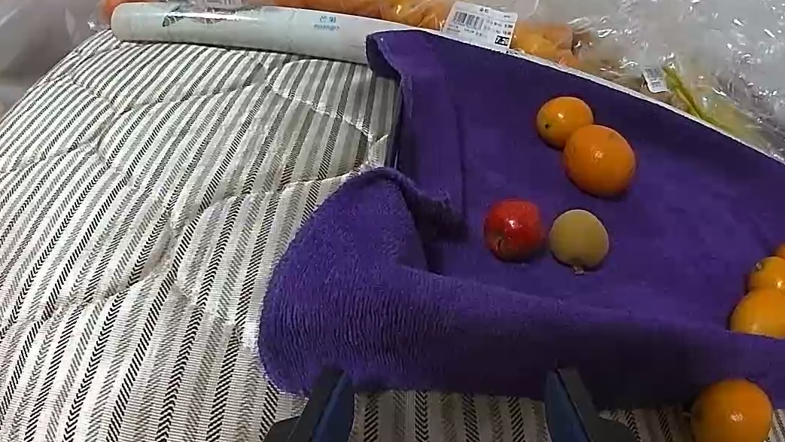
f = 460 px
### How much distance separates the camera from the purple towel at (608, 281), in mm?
199 millimeters

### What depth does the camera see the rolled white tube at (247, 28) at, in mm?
266 millimeters

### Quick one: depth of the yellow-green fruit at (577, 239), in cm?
18.8 centimeters

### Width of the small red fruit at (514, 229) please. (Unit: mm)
25 millimeters

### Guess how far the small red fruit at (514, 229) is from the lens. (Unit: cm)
17.8 centimeters

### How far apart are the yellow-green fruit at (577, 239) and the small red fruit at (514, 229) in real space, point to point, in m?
0.030 meters

